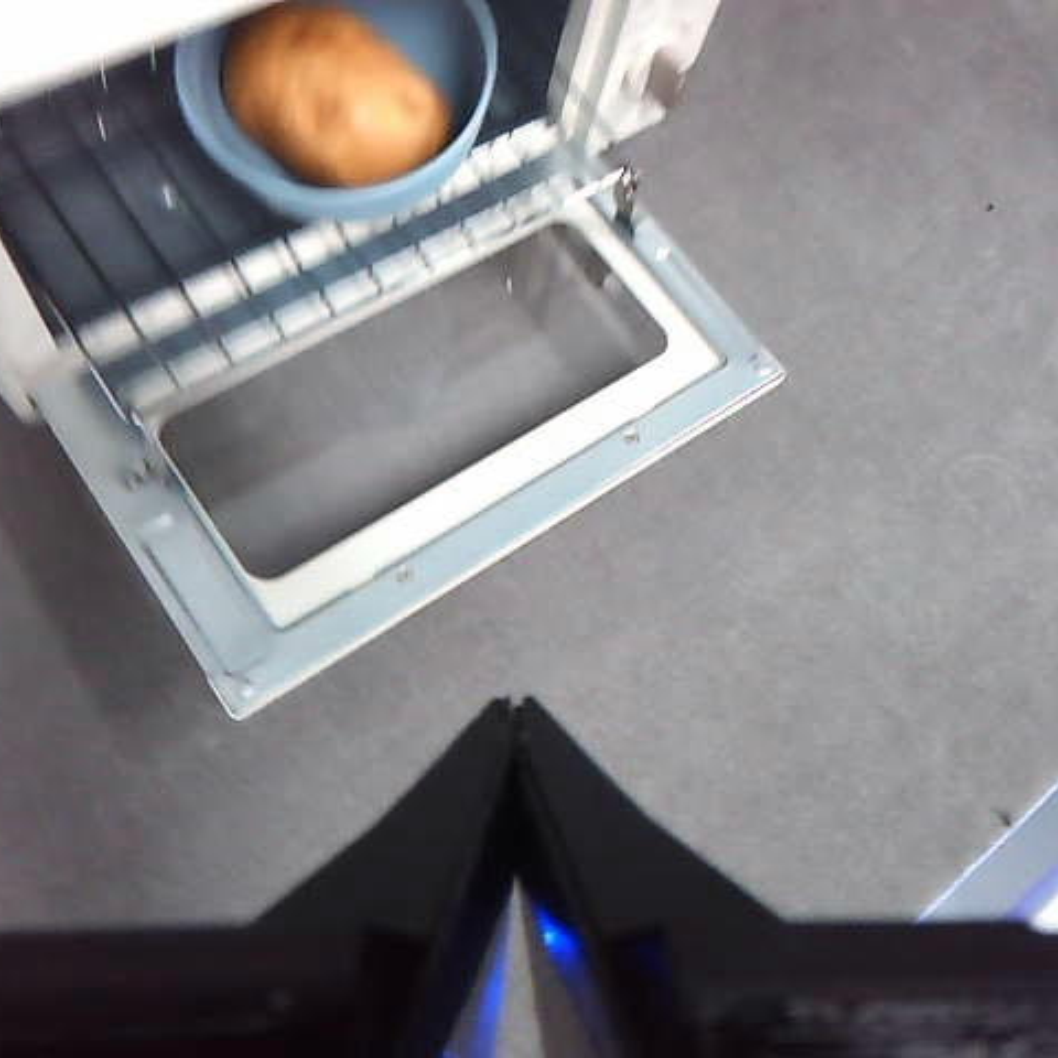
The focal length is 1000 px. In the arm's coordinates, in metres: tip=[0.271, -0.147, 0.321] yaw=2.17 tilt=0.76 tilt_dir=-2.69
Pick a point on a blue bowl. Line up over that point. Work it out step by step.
Blue bowl: at (455, 131)
Where the gripper would land: (411, 894)
Gap right in the image ≈ 0.002 m
Gap up in the image ≈ 0.285 m
Image right, in the arm's axes = (cos(yaw), sin(yaw)) = (cos(2.17), sin(2.17)) = (-0.564, 0.826)
Image up, in the arm's axes = (-sin(yaw), cos(yaw)) = (-0.826, -0.564)
Move = gap right × image right + gap up × image up = 0.002 × (-0.564, 0.826) + 0.285 × (-0.826, -0.564) = (-0.237, -0.159) m
New position = tip + move = (0.271, -0.147) + (-0.237, -0.159) = (0.034, -0.306) m
Distance to move = √((-0.237)² + (-0.159)²) = 0.285 m
Lined up to begin with (within 0.02 m)? 0.285 ≥ 0.02, so no
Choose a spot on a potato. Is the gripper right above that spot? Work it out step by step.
Potato: at (333, 93)
Where the gripper would land: (411, 894)
Gap right in the image ≈ -0.045 m
Gap up in the image ≈ 0.276 m
Image right, in the arm's axes = (cos(yaw), sin(yaw)) = (cos(2.17), sin(2.17)) = (-0.564, 0.826)
Image up, in the arm's axes = (-sin(yaw), cos(yaw)) = (-0.826, -0.564)
Move = gap right × image right + gap up × image up = -0.045 × (-0.564, 0.826) + 0.276 × (-0.826, -0.564) = (-0.203, -0.193) m
New position = tip + move = (0.271, -0.147) + (-0.203, -0.193) = (0.068, -0.340) m
Distance to move = √((-0.203)² + (-0.193)²) = 0.280 m
Lined up (within 0.02 m)? 0.280 ≥ 0.02, so no
